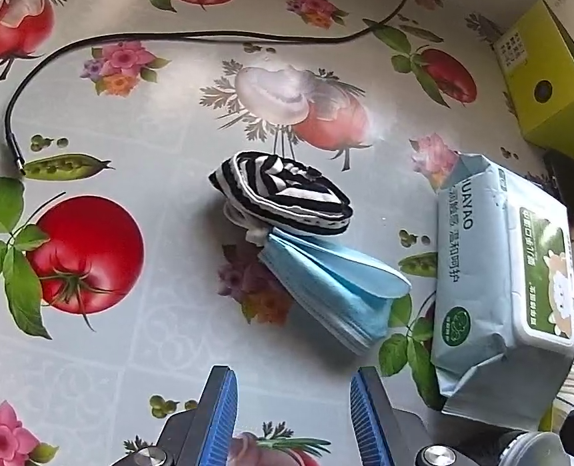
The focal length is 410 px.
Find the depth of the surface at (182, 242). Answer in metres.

The z-distance from the camera to the surface at (182, 242) is 0.23 meters.

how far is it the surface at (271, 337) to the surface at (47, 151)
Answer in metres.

The vector from the surface at (271, 337) to the surface at (47, 151) has a length of 0.18 meters.

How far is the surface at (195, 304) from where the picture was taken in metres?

The surface at (195, 304) sits 0.22 meters from the camera.

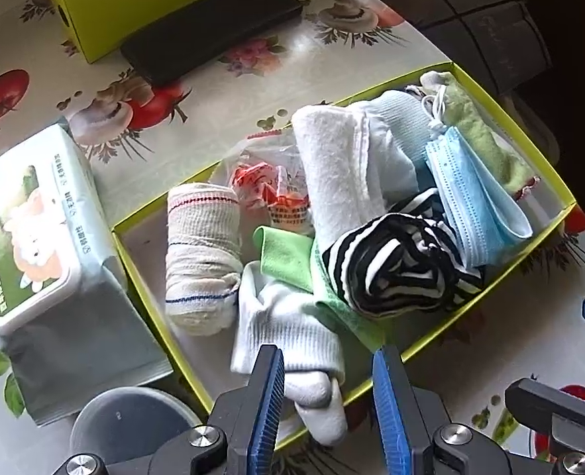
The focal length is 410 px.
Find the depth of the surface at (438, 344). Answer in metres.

The z-distance from the camera to the surface at (438, 344) is 0.24 meters.

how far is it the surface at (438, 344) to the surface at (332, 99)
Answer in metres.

The vector from the surface at (438, 344) to the surface at (332, 99) has a length of 0.20 meters.

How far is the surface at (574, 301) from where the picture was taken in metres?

The surface at (574, 301) sits 0.26 meters from the camera.

